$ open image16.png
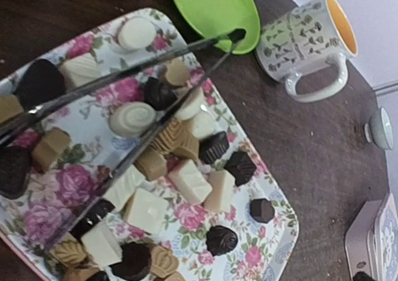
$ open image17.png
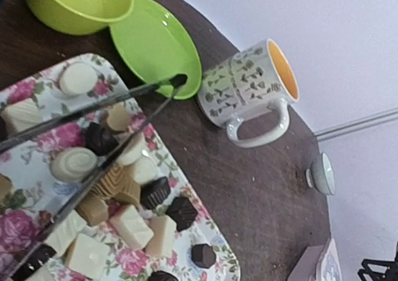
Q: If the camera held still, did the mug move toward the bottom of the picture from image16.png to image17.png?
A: Yes
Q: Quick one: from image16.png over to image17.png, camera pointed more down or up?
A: Up
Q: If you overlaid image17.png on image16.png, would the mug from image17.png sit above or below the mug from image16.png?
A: Below
